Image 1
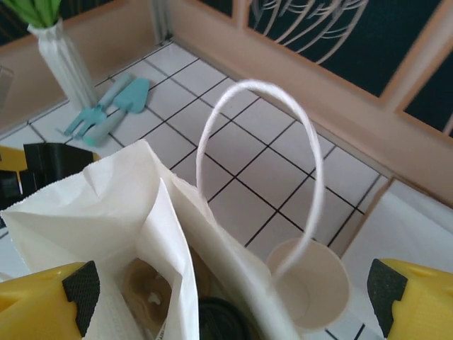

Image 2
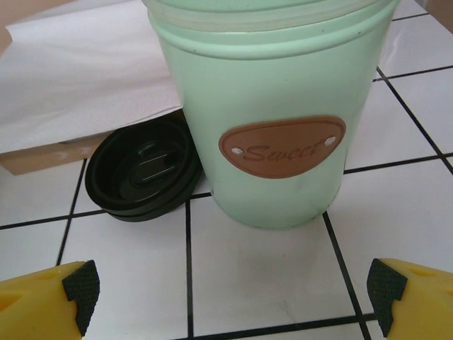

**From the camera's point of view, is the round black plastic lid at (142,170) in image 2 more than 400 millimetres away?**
No

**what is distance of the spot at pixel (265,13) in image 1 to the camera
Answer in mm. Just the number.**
539

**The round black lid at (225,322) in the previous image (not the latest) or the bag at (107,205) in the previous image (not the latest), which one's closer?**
bag

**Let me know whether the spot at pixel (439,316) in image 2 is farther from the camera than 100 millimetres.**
No

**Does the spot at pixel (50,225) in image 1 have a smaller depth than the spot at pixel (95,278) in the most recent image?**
No

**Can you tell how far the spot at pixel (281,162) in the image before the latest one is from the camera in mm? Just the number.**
543

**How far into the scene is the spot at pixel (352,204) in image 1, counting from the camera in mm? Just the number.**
499

